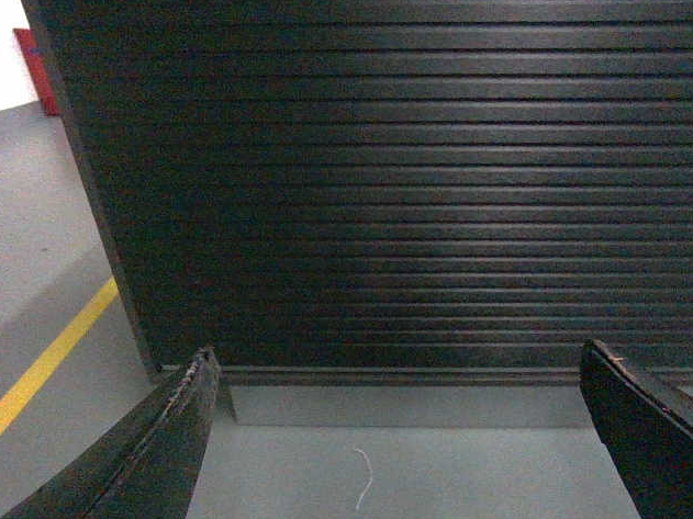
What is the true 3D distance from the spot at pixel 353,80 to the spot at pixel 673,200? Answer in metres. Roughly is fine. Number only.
0.38
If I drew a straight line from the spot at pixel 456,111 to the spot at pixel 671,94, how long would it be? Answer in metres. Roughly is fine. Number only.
0.21
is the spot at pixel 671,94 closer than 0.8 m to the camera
yes
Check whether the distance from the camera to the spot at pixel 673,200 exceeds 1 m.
no
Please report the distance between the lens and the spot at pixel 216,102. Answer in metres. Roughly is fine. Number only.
0.47
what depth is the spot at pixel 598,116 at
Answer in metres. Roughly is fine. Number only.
0.45
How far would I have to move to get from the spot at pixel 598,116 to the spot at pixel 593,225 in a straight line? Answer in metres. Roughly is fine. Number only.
0.13
